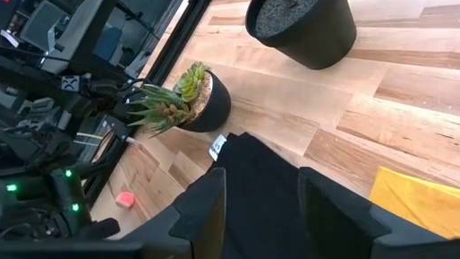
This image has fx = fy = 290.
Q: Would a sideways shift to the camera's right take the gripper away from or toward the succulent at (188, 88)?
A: away from
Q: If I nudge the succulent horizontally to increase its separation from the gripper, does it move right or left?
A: left
